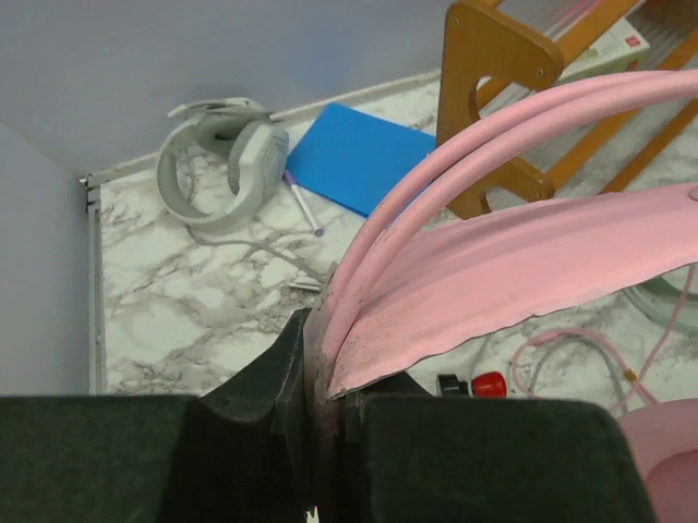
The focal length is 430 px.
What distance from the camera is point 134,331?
605 mm

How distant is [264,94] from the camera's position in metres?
0.683

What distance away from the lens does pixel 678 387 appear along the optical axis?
19.43 inches

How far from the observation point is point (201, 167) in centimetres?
70.1

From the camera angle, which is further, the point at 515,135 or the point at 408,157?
the point at 408,157

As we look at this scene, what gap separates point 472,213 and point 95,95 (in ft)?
1.837

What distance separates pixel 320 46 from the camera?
24.59 inches

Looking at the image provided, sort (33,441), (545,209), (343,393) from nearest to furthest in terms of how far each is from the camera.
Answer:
1. (33,441)
2. (343,393)
3. (545,209)

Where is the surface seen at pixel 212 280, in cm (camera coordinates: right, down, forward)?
(-20.4, 2.0, 62.1)

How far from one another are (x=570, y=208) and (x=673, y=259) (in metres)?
0.025

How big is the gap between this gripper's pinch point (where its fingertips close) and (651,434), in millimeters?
155

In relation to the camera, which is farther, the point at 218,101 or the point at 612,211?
the point at 218,101

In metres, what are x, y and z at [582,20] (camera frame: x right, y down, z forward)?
(0.182, -0.195, 0.333)

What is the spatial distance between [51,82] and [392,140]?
480mm

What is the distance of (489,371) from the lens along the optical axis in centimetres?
52.6

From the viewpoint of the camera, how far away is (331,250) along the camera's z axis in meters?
0.615

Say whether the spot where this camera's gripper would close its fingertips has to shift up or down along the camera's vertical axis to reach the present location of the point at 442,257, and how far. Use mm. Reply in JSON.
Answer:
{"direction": "up", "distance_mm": 21}

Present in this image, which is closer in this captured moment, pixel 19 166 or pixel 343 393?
pixel 343 393

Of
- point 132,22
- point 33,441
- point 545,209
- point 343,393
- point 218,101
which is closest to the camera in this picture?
point 33,441

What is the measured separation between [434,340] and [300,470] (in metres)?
0.034

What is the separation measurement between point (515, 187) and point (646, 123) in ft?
1.101

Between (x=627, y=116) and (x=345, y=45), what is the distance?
1.289 feet

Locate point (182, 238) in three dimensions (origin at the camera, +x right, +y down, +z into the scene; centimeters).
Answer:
(-26.1, -4.4, 65.4)

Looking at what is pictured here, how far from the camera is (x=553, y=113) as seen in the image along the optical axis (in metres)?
0.083

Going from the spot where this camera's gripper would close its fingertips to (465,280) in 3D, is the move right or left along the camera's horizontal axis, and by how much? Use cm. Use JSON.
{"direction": "right", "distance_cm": 3.1}

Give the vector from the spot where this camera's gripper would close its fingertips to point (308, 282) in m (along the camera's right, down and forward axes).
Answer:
(-0.056, 0.003, 0.451)

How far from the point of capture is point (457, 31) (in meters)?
0.365
